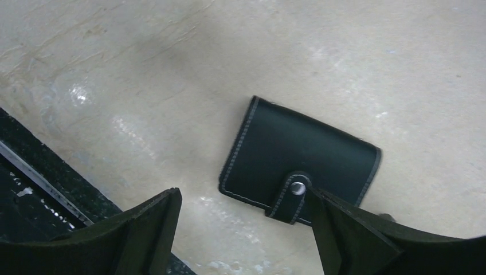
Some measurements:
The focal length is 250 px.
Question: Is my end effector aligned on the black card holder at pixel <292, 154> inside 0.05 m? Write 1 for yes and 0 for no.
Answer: 1

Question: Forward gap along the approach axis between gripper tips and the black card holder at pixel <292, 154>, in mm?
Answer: 33

